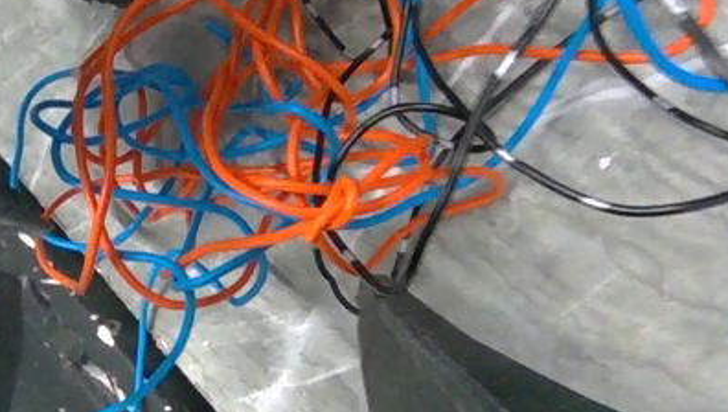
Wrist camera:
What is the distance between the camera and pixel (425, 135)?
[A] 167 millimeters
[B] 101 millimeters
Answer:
[A]
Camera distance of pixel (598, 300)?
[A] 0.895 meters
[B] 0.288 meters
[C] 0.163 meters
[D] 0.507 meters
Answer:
[C]
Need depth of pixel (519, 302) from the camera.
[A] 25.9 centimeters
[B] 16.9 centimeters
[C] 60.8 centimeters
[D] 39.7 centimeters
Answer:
[B]
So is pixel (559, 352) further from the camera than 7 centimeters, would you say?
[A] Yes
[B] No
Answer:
[A]
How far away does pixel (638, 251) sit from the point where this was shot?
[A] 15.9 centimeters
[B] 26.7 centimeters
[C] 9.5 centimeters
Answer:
[A]
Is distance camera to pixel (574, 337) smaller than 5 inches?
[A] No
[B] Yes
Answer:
[A]
